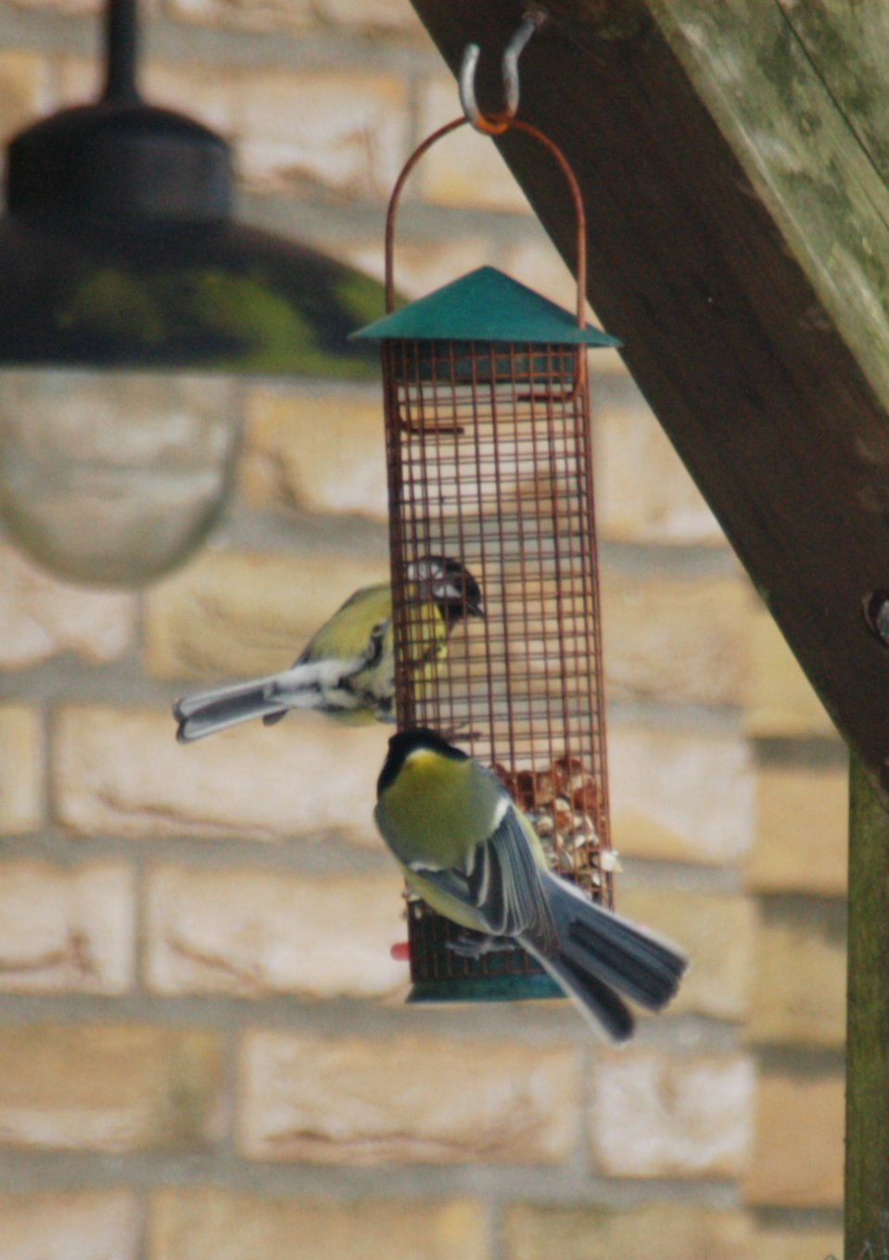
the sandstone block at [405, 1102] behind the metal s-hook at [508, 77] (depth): 53.5 cm
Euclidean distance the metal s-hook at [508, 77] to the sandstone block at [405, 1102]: 69.8 cm
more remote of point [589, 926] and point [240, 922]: Point [240, 922]
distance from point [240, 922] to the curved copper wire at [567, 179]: 58.6 cm
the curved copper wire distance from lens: 101.2 cm
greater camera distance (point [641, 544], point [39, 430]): Point [641, 544]
